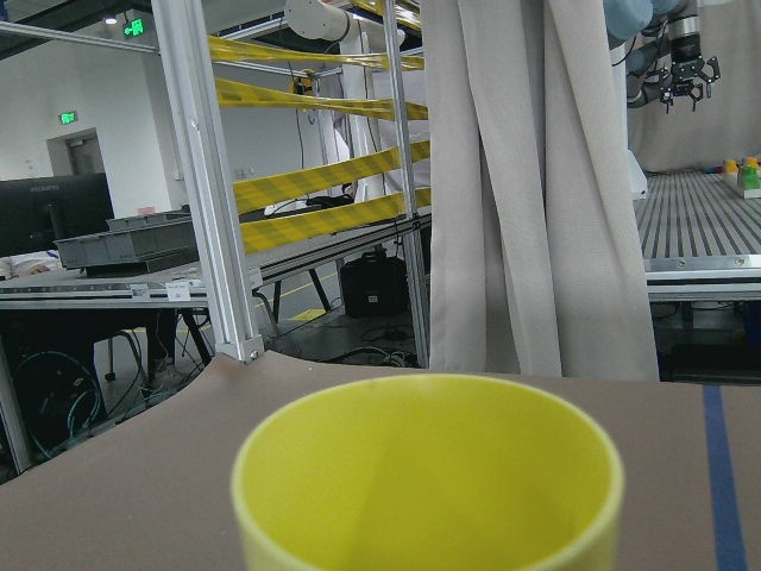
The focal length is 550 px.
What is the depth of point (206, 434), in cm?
38.7
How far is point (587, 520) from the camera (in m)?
0.106
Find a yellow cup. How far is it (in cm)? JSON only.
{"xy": [419, 472], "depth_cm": 14.6}
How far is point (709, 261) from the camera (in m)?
0.868
